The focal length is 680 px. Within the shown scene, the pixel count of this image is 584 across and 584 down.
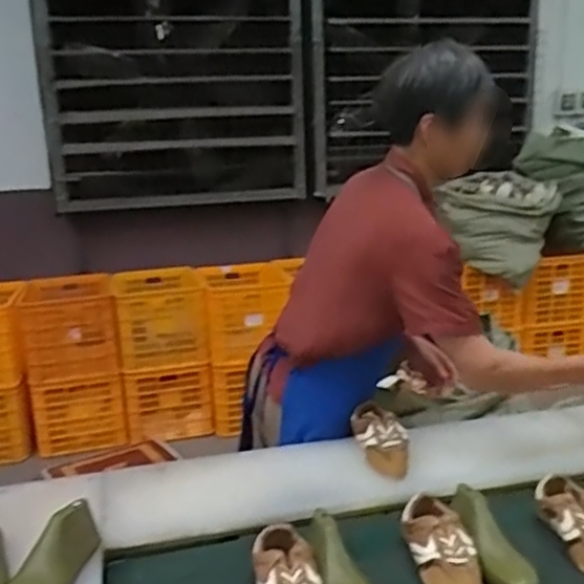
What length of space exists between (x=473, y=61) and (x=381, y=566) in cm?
89.8

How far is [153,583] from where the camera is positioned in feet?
3.400

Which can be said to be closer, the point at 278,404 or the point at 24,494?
the point at 24,494

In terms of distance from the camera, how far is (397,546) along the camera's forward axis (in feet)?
3.716

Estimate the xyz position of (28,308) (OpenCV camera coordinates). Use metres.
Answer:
(-1.068, 0.068, 2.764)

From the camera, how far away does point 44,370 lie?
2782mm

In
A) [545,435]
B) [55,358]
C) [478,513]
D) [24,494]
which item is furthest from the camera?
[55,358]

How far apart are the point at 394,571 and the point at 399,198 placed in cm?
67.1

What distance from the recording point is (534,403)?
5.757 feet

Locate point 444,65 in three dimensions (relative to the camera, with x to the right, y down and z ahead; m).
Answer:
(0.277, -0.413, 1.254)

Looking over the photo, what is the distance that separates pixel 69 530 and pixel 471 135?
1.047 metres

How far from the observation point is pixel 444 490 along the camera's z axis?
49.77 inches

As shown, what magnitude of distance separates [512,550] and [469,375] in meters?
0.350

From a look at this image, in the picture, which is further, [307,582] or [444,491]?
[444,491]

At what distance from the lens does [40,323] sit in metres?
2.731

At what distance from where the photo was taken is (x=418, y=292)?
1268mm

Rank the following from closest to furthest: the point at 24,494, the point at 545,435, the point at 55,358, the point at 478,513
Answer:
the point at 478,513, the point at 24,494, the point at 545,435, the point at 55,358

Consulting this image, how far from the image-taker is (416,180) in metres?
1.338

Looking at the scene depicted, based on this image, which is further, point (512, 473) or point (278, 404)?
point (278, 404)

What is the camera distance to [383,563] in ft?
3.528

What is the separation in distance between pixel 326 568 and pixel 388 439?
1.232 feet

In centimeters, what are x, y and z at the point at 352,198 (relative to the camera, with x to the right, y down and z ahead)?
(12.3, -18.9, 139.1)

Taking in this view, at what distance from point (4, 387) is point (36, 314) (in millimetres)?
316
